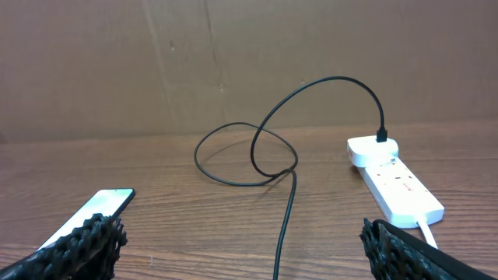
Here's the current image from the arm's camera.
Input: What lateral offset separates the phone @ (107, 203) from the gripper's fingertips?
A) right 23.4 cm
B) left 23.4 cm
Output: B) left 23.4 cm
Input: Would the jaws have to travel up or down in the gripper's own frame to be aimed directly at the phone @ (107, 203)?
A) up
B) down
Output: B) down
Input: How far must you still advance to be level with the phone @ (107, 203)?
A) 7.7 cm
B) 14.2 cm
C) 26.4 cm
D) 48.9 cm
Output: C) 26.4 cm
